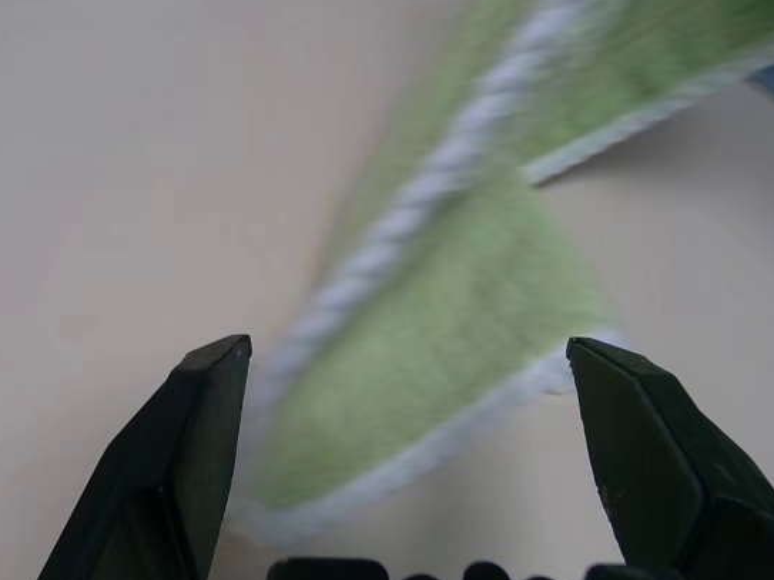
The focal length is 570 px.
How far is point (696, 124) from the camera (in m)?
0.319
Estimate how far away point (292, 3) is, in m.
0.341
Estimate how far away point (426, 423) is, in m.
0.181
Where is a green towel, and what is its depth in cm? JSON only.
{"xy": [399, 362], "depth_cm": 19.4}
